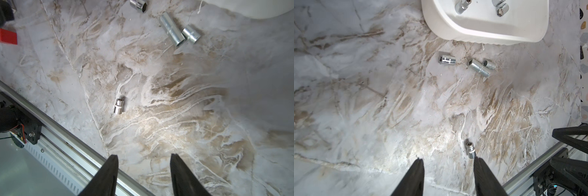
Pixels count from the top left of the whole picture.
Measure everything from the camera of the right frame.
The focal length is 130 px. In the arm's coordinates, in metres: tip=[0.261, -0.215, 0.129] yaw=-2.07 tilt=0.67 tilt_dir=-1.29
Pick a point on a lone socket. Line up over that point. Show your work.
Lone socket: at (470, 150)
Spot straight below the gripper: (413, 127)
Error right in the image ~ 0.102 m
Error up in the image ~ -0.049 m
Image right, in the arm's axes = (cos(yaw), sin(yaw)) = (cos(-2.07), sin(-2.07)) = (-0.479, -0.878)
Image up, in the arm's axes = (-sin(yaw), cos(yaw)) = (0.878, -0.479)
Move = error right * image right + error up * image up = 0.102 * (-0.479, -0.878) + (-0.049) * (0.878, -0.479) = (-0.092, -0.066) m
Target = tip + move = (0.261, -0.215) + (-0.092, -0.066) = (0.169, -0.281) m
Length of the move = sqrt((-0.092)**2 + (-0.066)**2) = 0.113 m
Already lined up (within 0.02 m)? 0.113 >= 0.02, so no
